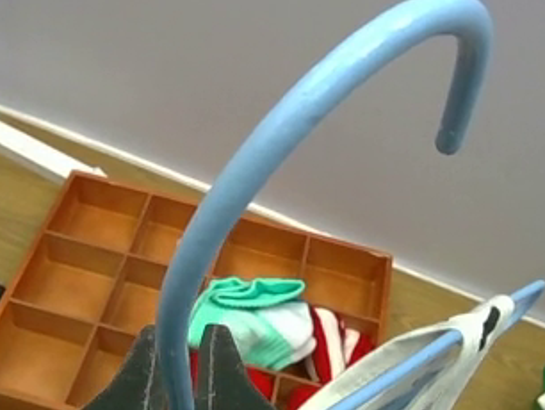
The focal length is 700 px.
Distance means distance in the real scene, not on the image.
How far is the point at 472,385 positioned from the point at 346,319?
0.148m

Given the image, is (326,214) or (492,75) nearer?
(492,75)

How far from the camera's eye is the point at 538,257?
2.396ft

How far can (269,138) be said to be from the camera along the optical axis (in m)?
0.084

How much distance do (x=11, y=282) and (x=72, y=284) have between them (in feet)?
0.235

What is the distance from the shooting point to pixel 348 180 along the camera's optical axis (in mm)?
746

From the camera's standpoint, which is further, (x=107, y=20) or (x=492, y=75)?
(x=107, y=20)

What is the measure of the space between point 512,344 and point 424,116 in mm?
266

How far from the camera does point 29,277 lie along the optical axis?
0.647 metres

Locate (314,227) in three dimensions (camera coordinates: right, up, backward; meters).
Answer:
(0.047, -0.026, -0.809)

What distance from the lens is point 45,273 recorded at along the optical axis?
0.677 metres

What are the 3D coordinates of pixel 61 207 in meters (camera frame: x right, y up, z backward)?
(-0.216, -0.003, -0.703)

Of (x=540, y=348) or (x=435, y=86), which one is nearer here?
(x=435, y=86)

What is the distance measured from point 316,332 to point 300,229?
132 mm

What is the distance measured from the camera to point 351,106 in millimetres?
685

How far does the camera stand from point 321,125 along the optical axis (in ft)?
2.333

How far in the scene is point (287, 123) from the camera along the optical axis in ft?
0.277

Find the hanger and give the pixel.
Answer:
[426,2]
